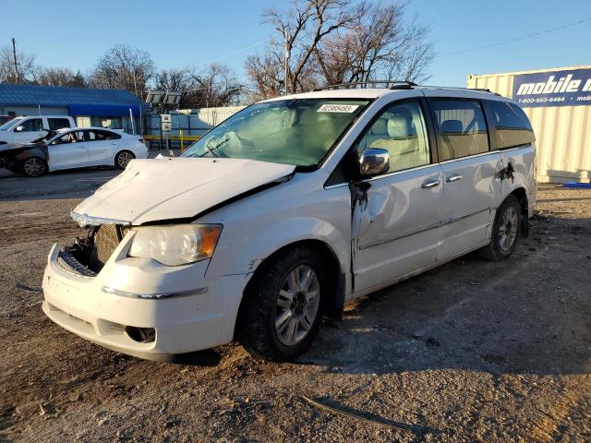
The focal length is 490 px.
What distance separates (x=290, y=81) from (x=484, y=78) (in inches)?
1247

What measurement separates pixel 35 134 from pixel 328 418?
19.2 meters

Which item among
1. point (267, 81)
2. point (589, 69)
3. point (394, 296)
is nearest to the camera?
point (394, 296)

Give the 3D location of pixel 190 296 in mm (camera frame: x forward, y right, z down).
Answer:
(2719, -578, 415)

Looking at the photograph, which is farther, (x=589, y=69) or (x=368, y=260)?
(x=589, y=69)

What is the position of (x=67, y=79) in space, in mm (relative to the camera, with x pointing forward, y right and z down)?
(79750, -36851, -22948)

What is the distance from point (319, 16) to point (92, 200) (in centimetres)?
4113

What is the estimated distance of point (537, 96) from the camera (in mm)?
12430

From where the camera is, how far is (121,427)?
2572 mm

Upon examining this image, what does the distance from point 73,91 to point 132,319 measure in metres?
43.6

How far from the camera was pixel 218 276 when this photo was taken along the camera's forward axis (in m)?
2.77

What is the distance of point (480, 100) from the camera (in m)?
5.27

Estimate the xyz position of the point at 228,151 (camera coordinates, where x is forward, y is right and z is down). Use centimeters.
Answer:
(401, -55, -57)

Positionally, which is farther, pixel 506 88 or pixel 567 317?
pixel 506 88

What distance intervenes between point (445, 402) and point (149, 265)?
6.10ft

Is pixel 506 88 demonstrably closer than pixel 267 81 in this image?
Yes

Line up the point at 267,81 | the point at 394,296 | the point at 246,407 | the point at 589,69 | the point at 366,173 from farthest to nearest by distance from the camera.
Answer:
the point at 267,81 → the point at 589,69 → the point at 394,296 → the point at 366,173 → the point at 246,407

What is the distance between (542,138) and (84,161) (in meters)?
13.6

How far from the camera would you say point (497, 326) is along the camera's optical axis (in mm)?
3926

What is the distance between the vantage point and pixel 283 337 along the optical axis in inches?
125

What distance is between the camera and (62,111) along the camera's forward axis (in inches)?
1545

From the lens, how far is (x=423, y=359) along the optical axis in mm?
3350

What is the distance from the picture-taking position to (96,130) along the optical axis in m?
16.5
